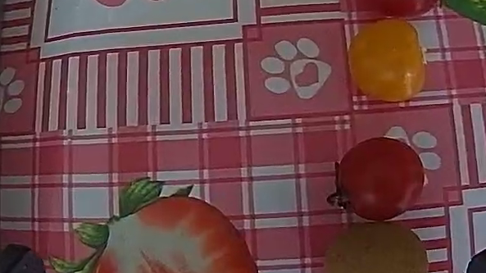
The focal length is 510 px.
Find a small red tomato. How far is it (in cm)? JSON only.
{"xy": [381, 175], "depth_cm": 12.1}
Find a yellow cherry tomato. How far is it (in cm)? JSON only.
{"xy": [386, 60], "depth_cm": 12.7}
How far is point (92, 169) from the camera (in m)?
0.143
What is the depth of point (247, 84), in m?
0.146
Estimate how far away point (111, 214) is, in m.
0.140
